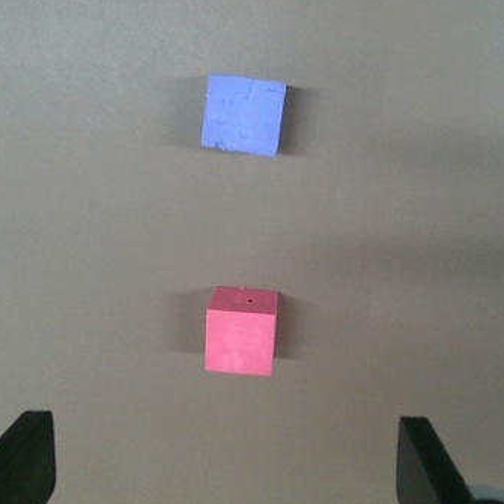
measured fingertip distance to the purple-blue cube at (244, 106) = 0.34 m.
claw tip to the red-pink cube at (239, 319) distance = 0.34 m.
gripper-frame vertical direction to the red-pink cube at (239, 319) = Down.
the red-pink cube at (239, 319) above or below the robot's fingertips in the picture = Above.
